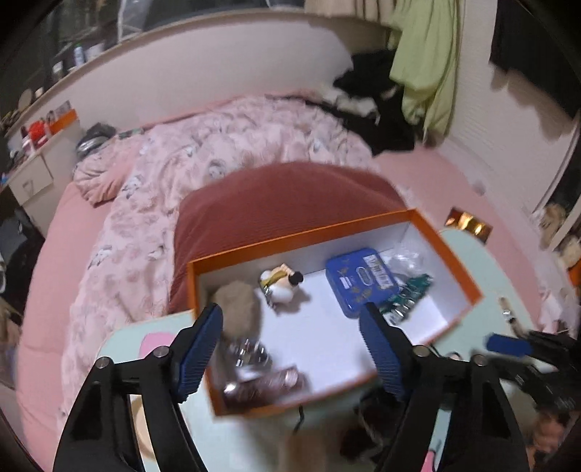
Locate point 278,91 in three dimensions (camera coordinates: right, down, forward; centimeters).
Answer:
(-6.4, -84.9, 101.1)

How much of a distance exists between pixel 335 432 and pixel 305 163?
31.5 cm

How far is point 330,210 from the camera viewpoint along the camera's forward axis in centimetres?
24.5

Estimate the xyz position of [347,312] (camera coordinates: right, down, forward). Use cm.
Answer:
(5.4, 6.1, 20.0)

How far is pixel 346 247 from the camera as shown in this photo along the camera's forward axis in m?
0.23

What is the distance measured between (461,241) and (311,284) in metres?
0.25

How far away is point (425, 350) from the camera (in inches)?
2.59

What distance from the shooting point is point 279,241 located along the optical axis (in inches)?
7.44

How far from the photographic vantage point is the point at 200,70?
789mm

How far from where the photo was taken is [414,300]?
197 mm

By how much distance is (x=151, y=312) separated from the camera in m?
0.30

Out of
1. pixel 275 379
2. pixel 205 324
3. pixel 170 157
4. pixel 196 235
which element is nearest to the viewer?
pixel 205 324

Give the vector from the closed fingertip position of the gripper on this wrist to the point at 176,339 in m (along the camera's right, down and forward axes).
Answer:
(-0.045, 0.002, -0.056)

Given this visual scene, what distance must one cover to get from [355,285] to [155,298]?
12.50 inches

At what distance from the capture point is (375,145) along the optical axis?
0.76 meters

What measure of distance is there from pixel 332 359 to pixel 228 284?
0.383ft

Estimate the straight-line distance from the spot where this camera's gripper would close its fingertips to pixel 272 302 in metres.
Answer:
0.08

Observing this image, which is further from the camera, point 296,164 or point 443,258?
point 296,164

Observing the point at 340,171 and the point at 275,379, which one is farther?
the point at 340,171

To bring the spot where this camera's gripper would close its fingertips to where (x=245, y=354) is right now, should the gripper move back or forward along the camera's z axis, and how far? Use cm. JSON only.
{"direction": "forward", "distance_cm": 3.6}

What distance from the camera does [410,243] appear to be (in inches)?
9.57

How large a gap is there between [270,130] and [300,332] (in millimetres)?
437

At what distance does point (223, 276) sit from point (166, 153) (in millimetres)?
484

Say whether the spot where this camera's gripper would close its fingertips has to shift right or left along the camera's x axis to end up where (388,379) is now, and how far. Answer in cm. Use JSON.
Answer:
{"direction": "right", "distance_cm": 3.7}

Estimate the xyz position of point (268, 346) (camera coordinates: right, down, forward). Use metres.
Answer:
(-0.019, 0.089, 0.186)

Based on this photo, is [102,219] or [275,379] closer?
[275,379]

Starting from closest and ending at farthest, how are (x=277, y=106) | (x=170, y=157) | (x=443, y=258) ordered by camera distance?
(x=443, y=258)
(x=170, y=157)
(x=277, y=106)
